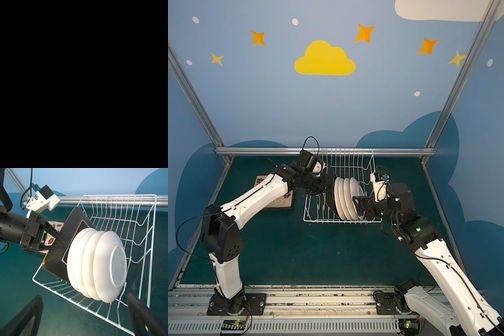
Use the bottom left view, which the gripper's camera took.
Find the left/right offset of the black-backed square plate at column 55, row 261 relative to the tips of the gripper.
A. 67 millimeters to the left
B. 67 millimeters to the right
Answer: A
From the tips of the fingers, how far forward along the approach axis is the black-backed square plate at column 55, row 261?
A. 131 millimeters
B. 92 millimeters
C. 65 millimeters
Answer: A
